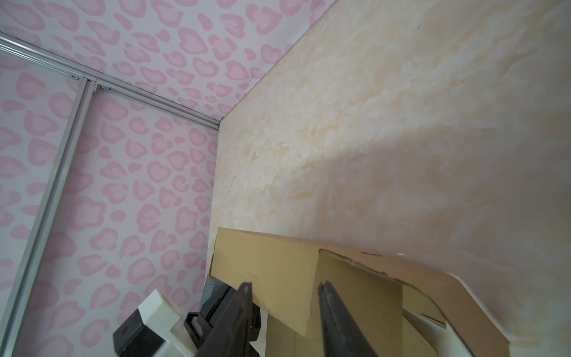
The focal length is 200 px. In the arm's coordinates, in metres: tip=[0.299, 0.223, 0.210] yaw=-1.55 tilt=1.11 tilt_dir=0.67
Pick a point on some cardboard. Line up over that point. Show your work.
Cardboard: pixel (284, 264)
Going straight down, the gripper lands at: (353, 281)
Error right in the image ≈ -0.046 m
Error up in the image ≈ 0.009 m
Image right, in the arm's axes = (cos(yaw), sin(yaw)) = (cos(-1.55), sin(-1.55)) = (0.021, -1.000)
Image up, in the arm's axes = (-sin(yaw), cos(yaw)) = (1.000, 0.021)
Move = error right × image right + error up × image up = -0.046 × (0.021, -1.000) + 0.009 × (1.000, 0.021) = (0.008, 0.046) m
New position = tip + move = (0.299, 0.223) + (0.008, 0.046) = (0.307, 0.269) m
Length of the move = √(0.008² + 0.046²) = 0.047 m
Lined up to begin with (within 0.02 m)? 0.047 ≥ 0.02, so no
